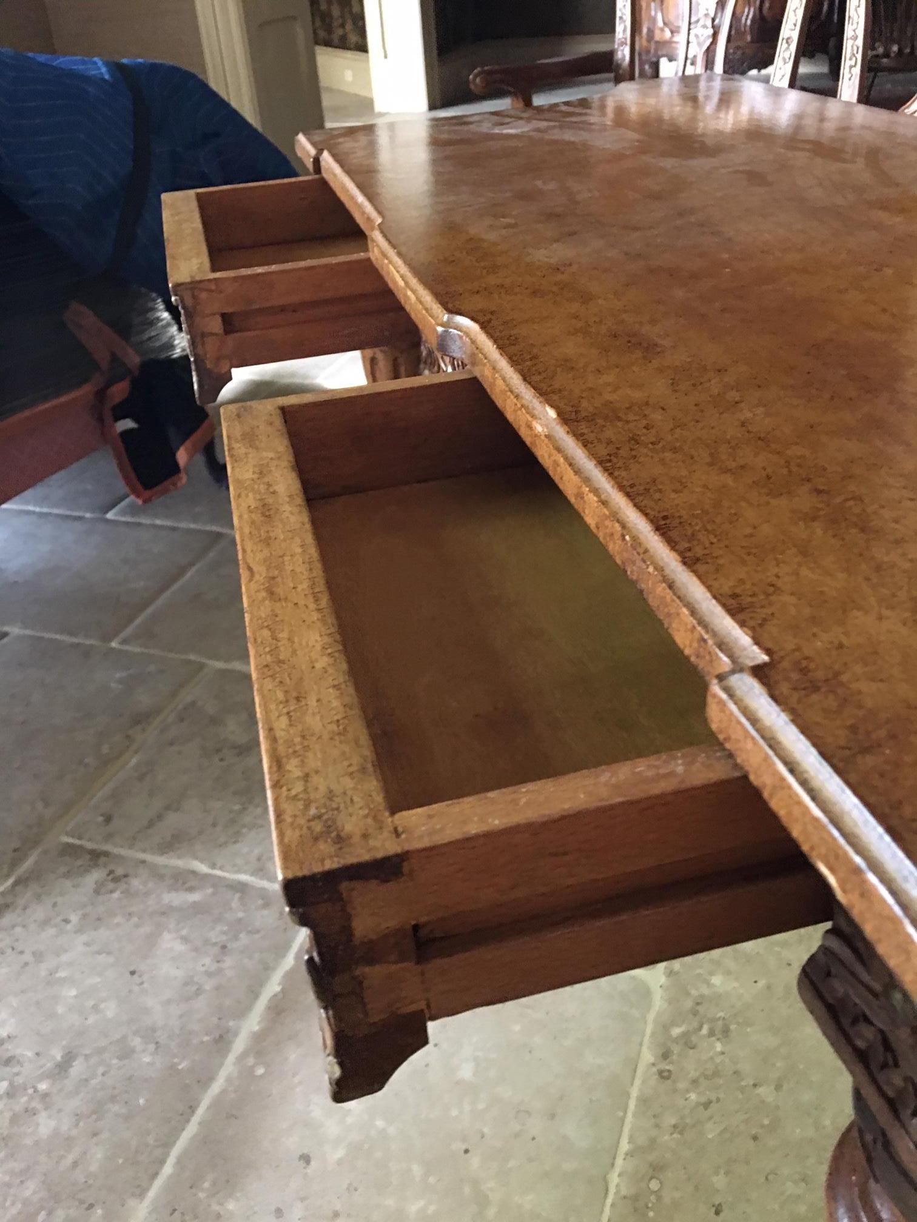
Input: what is distance of the grey floor tile at column 427, row 1122 to the camera
Output: approx. 122 cm
Input: camera to the spot at column 168, row 864 distance pls
Output: approx. 147 cm
Input: Tell me if the spot at column 476, row 491 is beyond 290 cm from the camera. Answer yes or no.
Output: no
Input: quick check: the spot at column 233, row 879 or the spot at column 388, row 658 closer to cam?
Output: the spot at column 388, row 658
Input: Quick check: how far is the grey floor tile at column 427, row 1122 from the spot at column 233, row 879?
Output: approx. 34 cm
